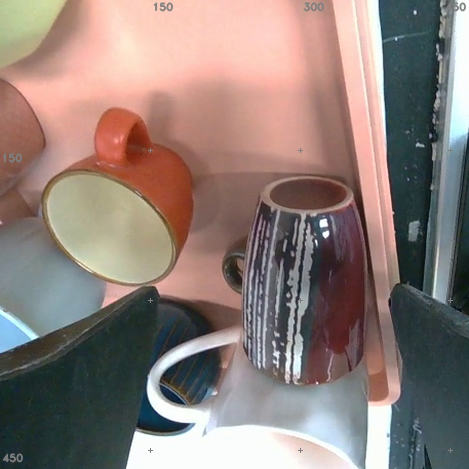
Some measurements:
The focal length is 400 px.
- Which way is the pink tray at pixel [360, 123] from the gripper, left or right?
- Right
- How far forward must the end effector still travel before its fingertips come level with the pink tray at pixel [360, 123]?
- About 0.059 m
